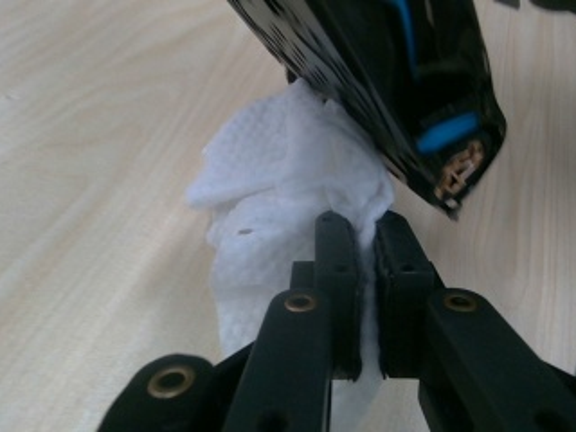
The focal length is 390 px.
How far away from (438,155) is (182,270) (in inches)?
3.49

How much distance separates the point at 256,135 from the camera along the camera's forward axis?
0.131 m

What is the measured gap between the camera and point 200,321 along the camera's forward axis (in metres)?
0.120

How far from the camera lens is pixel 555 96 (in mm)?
234

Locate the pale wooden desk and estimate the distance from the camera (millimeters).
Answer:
[65,180], 144 millimeters

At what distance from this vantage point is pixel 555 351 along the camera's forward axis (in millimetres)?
137

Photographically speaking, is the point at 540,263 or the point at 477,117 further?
the point at 540,263

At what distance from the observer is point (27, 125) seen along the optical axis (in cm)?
15.4

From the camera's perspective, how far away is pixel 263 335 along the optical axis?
6.3 cm

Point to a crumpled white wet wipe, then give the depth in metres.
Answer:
[287,184], 0.112 metres

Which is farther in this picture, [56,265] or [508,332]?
[56,265]

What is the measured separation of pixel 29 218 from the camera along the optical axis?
134 mm

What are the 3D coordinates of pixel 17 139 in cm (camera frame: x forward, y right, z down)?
(15.0, -9.8, -2.8)

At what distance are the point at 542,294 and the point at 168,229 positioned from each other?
0.148 metres

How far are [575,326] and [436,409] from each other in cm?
11.6

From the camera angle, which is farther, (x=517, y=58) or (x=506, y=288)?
(x=517, y=58)

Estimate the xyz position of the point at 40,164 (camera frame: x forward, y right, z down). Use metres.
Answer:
(0.146, -0.087, -0.018)

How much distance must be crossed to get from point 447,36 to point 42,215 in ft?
0.434

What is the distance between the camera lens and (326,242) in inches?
3.46
